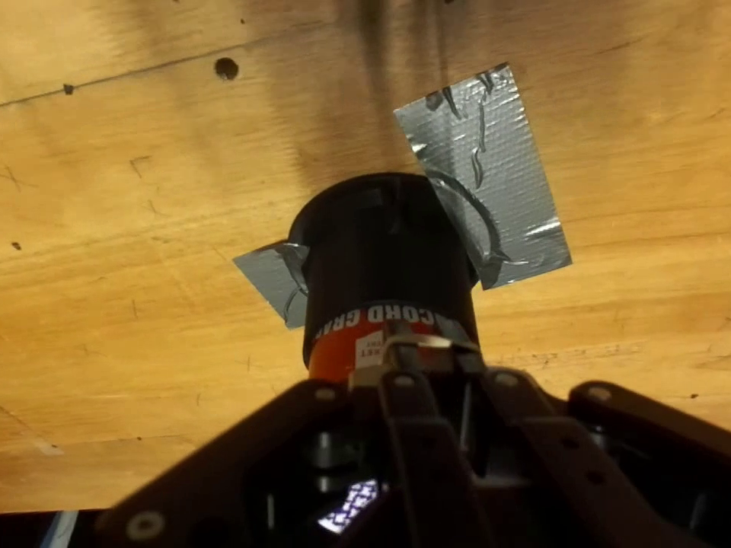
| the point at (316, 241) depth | 28.5 cm |
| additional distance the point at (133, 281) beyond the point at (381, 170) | 5.8 cm |
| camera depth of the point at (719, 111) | 24.5 cm |
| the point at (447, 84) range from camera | 23.3 cm |
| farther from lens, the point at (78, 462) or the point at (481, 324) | the point at (78, 462) |
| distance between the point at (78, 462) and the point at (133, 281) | 29.2 cm |
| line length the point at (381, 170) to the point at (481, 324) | 13.7 cm |
